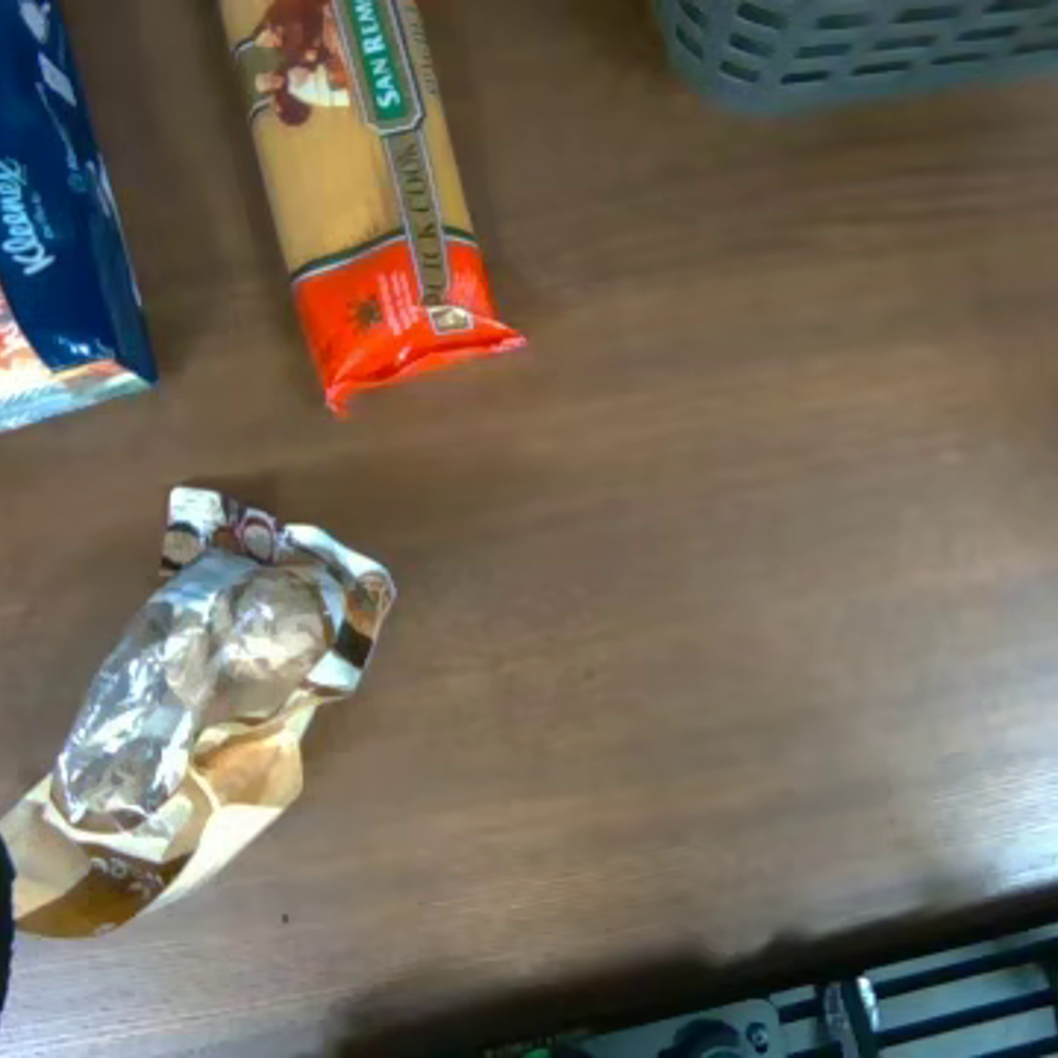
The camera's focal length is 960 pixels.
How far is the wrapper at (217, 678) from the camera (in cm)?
37.7
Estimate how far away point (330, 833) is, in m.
0.411
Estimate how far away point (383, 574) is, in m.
0.363
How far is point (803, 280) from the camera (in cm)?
44.8
